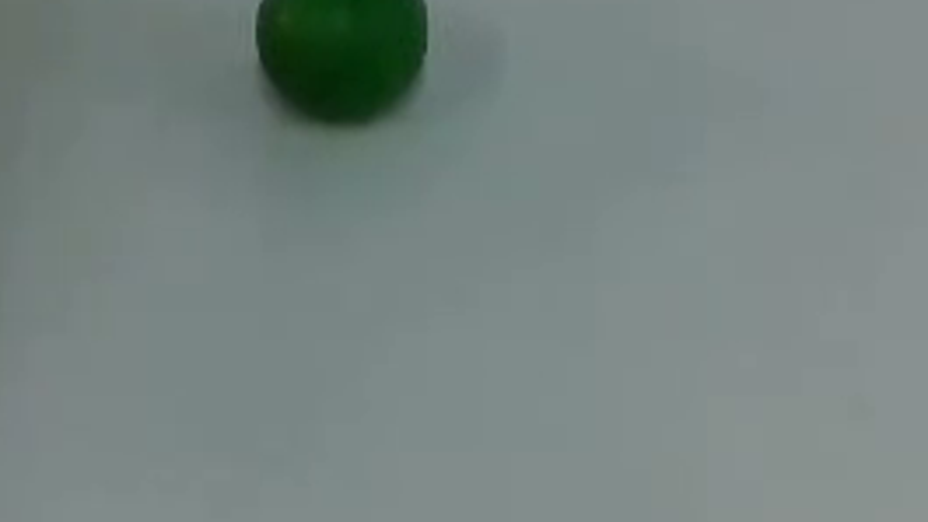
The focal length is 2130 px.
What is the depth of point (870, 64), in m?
0.558
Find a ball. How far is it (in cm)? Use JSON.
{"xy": [337, 26], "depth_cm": 53.0}
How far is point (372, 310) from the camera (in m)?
0.510
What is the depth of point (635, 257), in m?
0.517
